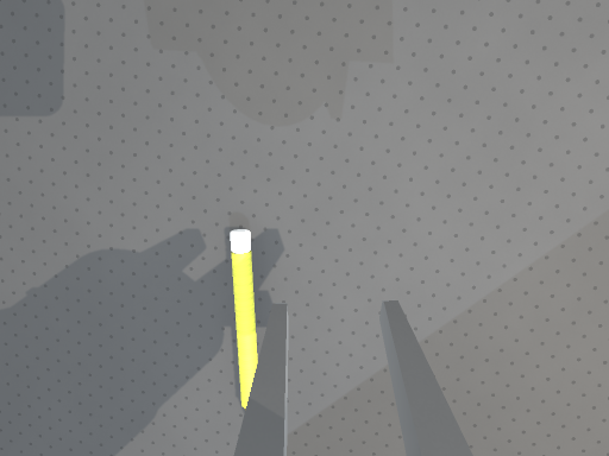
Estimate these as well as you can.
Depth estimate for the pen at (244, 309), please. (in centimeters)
19.3 centimeters
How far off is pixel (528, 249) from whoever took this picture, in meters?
0.186 meters
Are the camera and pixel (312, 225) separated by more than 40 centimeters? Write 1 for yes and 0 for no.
0
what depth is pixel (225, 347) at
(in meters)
0.208 meters
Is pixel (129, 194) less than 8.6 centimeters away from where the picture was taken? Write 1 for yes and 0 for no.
0
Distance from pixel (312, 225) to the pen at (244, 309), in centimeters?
5.6 centimeters
